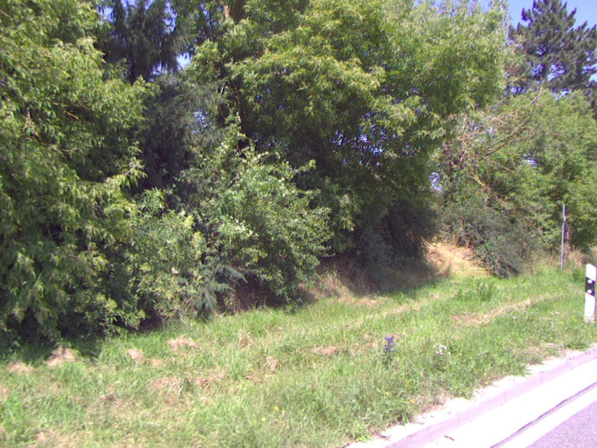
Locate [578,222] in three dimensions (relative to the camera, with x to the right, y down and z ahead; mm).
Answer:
(11356, -10, 25480)

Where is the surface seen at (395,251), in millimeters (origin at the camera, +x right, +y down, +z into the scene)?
(2417, 695, 14927)

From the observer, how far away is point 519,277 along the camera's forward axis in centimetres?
1879

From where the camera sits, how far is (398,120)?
11463 millimetres

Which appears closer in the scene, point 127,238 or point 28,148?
point 28,148

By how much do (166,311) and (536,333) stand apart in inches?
189

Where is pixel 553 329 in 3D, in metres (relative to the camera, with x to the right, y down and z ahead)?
(3.45, 1.41, 8.41)

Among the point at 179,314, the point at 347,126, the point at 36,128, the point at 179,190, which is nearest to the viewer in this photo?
the point at 36,128

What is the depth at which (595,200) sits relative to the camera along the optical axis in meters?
25.8

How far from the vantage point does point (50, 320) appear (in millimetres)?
6526

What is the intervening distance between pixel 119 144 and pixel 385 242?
26.5 feet

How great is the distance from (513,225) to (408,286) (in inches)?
319

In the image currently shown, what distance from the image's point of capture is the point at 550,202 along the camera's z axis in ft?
81.2

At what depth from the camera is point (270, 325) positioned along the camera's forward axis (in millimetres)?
8937

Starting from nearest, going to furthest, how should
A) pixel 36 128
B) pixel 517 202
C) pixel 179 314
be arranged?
1. pixel 36 128
2. pixel 179 314
3. pixel 517 202

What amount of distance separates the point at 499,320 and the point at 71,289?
6.96 meters

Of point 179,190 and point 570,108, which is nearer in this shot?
point 179,190

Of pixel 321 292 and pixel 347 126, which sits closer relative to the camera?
pixel 321 292

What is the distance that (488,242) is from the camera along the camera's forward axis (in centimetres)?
2000

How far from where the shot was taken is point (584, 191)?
24142 millimetres

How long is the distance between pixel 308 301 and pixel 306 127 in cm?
443

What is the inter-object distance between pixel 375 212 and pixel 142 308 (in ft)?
26.9

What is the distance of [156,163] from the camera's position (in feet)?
32.4
